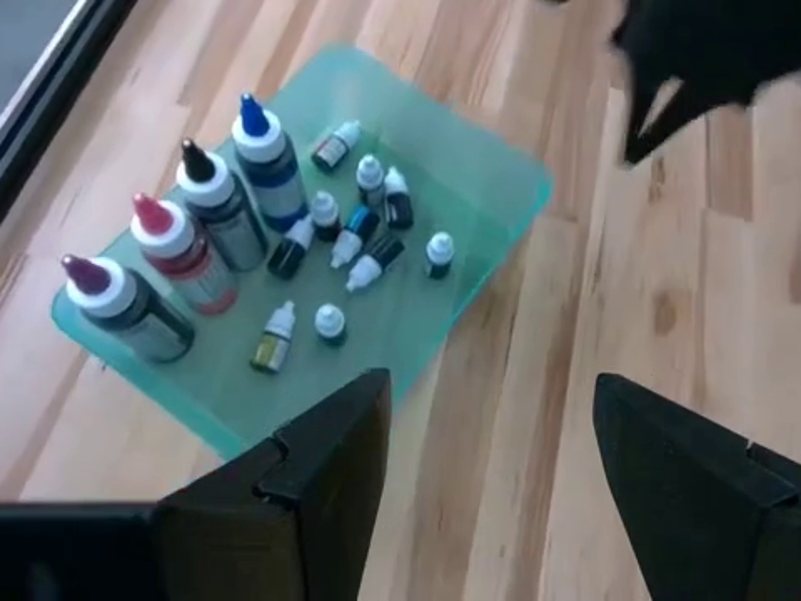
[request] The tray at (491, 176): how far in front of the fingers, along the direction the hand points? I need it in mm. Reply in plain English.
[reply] Around 308 millimeters to go.
